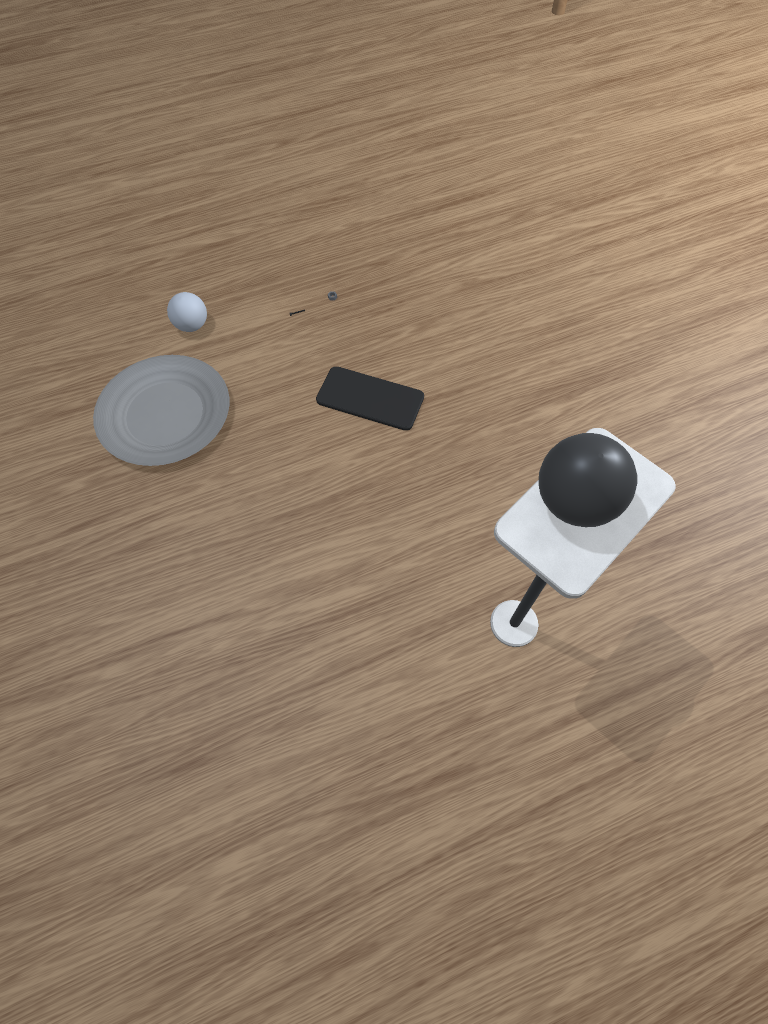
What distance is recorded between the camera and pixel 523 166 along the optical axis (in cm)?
113.1

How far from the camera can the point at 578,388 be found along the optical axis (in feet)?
2.989

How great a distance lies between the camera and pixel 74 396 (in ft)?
2.987

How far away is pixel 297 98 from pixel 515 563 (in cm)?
102.5

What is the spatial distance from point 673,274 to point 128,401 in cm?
86.4

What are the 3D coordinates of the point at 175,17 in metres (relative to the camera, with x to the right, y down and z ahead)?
(-0.448, -1.063, 1.356)

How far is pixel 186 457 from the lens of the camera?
33.21 inches

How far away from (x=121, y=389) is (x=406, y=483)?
1.415ft

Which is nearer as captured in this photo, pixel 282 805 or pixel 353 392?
pixel 282 805

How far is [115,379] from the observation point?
90.3 centimetres

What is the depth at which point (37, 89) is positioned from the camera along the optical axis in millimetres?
1244

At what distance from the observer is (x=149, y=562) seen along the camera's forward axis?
31.29 inches

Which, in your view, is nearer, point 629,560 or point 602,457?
point 602,457

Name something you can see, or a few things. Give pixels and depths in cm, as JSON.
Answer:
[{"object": "ball", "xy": [187, 312], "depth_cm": 91.8}]

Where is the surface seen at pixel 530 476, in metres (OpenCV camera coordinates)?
(0.197, -0.048, 0.847)

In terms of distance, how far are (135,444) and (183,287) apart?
0.987 feet

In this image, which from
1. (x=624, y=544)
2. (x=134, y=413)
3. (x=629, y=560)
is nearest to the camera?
(x=624, y=544)

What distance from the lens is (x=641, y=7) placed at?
1.362 meters
